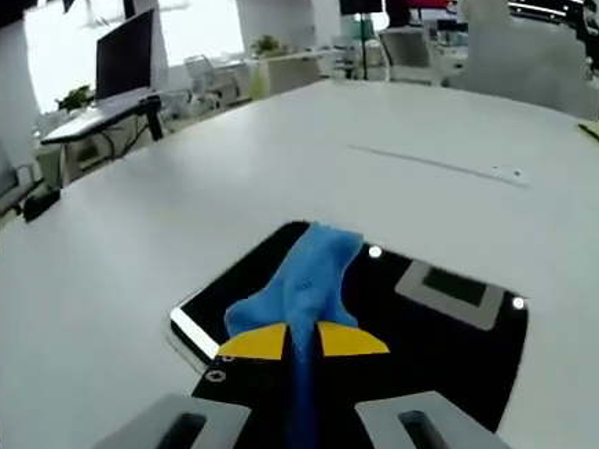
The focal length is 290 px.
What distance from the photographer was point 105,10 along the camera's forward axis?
2.69 metres

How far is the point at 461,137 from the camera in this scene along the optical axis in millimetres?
437

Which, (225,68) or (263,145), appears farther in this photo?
(225,68)

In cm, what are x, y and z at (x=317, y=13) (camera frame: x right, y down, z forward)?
(41.9, -435.5, 484.8)

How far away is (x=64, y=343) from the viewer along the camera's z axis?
0.18m

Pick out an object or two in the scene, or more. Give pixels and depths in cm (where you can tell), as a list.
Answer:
- cloth (300, 285): 12.5 cm
- mirror (435, 311)

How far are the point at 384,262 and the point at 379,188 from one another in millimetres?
130

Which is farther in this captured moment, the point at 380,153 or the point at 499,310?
the point at 380,153

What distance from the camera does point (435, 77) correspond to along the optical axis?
1606 millimetres

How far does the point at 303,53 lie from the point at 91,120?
11.730 ft

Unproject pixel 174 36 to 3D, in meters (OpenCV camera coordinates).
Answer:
(-2.063, -3.059, 3.710)

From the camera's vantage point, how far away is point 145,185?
0.42 meters

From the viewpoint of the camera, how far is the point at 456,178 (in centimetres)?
32.5

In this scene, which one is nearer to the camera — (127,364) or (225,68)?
(127,364)

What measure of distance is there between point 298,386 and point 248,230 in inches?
8.37

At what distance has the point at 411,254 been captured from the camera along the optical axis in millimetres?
235

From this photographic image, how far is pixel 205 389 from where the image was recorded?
0.218 feet

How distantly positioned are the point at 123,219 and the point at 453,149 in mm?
493
